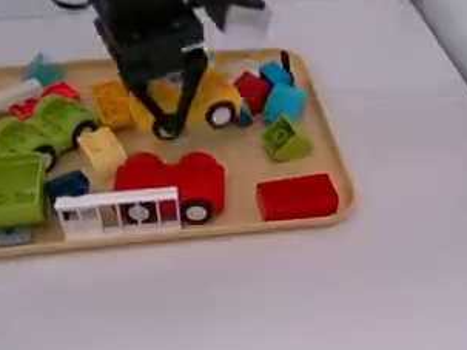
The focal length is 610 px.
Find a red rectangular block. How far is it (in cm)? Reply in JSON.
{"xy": [304, 198], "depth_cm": 51.3}
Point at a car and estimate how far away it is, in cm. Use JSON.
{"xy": [198, 175], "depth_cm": 51.7}
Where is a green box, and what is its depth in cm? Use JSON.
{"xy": [2, 190], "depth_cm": 50.4}
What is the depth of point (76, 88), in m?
0.64
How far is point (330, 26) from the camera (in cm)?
74.3
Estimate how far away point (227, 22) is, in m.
0.47
